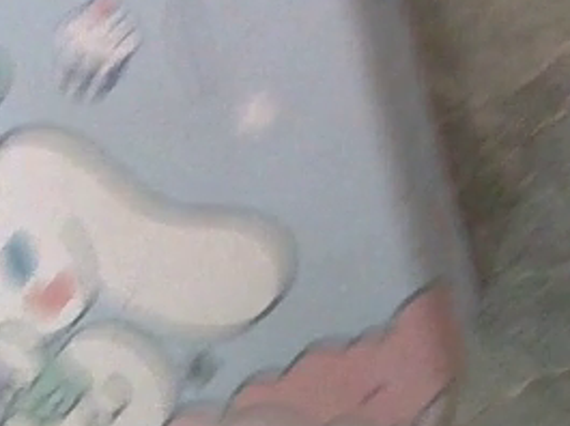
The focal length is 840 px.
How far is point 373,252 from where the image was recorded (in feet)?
0.414

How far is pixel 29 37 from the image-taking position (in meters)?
0.140

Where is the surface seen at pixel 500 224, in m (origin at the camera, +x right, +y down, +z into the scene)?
(0.049, 0.002, 0.192)

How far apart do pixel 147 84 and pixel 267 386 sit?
0.051 metres

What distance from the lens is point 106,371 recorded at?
0.467 feet

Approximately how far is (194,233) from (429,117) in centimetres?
8.1

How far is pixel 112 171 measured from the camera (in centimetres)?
13.8

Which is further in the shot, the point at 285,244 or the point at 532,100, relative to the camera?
the point at 532,100

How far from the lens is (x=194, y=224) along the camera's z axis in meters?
0.134

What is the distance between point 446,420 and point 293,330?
0.086 feet

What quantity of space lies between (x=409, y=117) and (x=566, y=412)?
9.8 cm

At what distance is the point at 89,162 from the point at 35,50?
21 millimetres

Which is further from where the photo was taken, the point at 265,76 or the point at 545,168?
the point at 545,168

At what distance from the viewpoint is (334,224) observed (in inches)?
5.02

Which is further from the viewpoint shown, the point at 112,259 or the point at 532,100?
the point at 532,100

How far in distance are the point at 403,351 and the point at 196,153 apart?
0.044 metres

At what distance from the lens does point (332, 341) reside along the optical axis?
13.0cm

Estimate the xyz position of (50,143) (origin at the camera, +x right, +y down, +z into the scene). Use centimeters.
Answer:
(-3.9, -1.2, 14.1)

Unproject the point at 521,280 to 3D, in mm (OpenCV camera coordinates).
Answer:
(54, 15, 192)

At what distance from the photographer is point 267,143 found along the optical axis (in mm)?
129

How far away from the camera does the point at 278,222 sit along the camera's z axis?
13.0 cm
